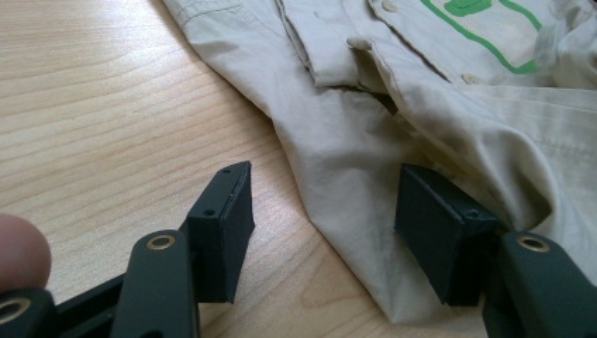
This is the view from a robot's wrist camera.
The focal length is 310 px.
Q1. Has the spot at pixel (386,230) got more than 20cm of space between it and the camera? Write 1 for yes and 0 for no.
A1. 0

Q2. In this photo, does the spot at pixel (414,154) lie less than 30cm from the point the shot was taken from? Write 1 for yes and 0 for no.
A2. 1

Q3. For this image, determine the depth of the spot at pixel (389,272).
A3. 9.2cm.

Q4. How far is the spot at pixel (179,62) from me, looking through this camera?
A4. 14.2cm.

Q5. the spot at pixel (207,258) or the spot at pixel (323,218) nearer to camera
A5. The spot at pixel (207,258).

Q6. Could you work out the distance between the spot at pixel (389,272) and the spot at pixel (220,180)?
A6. 5.7cm.

